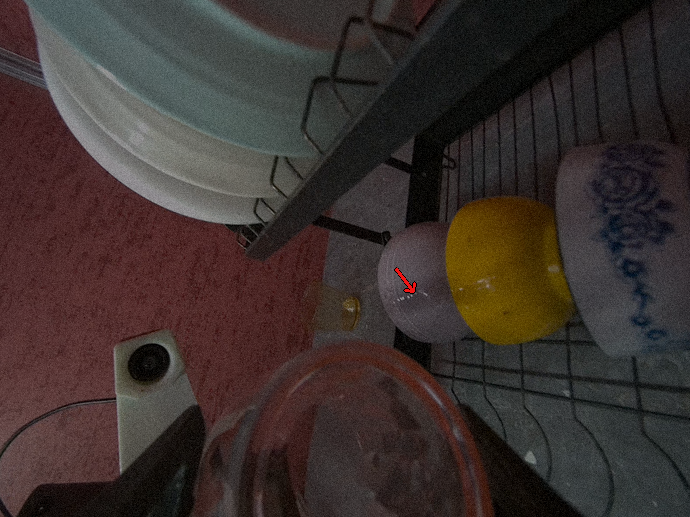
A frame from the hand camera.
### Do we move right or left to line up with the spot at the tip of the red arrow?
right

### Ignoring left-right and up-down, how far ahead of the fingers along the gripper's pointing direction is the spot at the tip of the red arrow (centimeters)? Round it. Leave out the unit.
15

